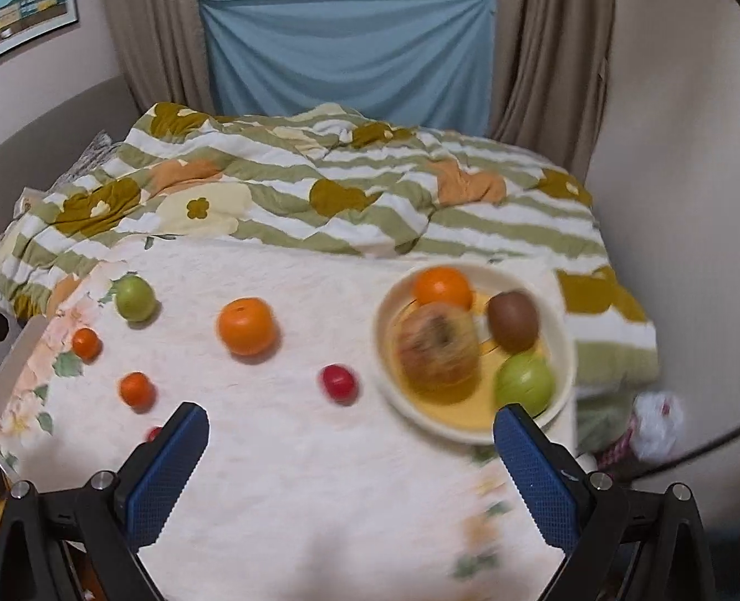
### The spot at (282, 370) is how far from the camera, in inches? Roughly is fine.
Estimated at 12 in.

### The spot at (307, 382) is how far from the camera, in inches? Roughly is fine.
Estimated at 12 in.

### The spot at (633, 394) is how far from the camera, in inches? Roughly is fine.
Estimated at 20 in.

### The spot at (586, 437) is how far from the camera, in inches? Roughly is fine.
Estimated at 21 in.

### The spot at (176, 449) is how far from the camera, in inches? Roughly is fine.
Estimated at 3 in.

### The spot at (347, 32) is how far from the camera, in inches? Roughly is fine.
Estimated at 44 in.

